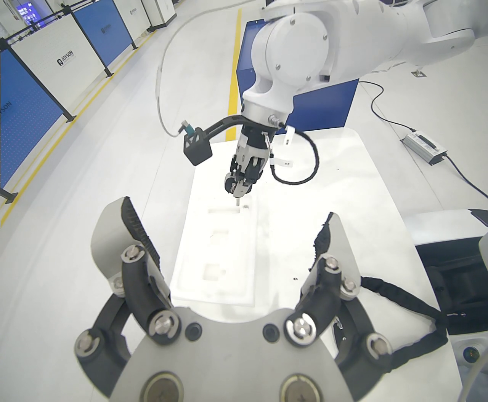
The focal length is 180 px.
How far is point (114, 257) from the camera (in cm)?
8.7
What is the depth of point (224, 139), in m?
1.695
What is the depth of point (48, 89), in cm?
230.2
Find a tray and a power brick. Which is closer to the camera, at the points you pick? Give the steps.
Tray: at (198, 244), depth ~ 48.3 cm
Power brick: at (425, 147), depth ~ 114.6 cm
Comparison: 48.3 < 114.6
Closer to the camera: tray
